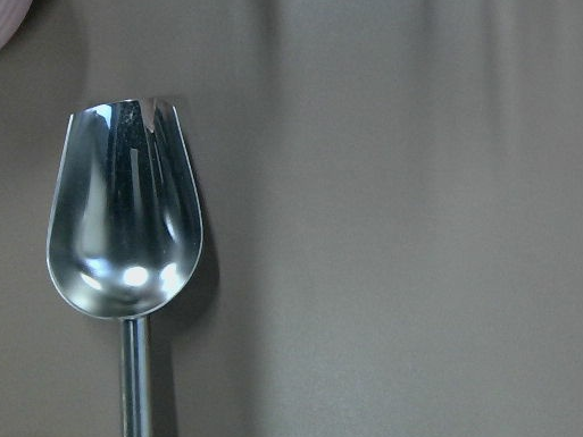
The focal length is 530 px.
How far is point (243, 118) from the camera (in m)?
0.37
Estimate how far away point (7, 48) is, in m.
0.37
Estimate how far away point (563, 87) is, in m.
0.38
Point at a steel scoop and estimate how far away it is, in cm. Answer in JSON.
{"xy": [125, 223], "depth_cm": 34.3}
